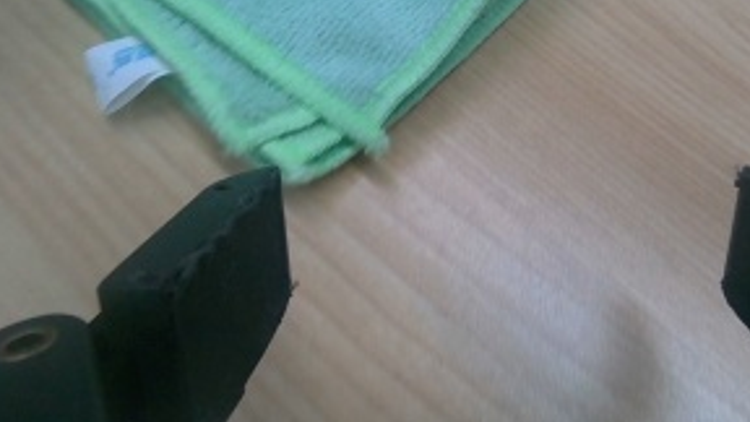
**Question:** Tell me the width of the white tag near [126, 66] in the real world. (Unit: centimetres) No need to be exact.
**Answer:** 2

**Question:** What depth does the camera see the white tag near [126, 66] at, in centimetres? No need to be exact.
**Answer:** 15

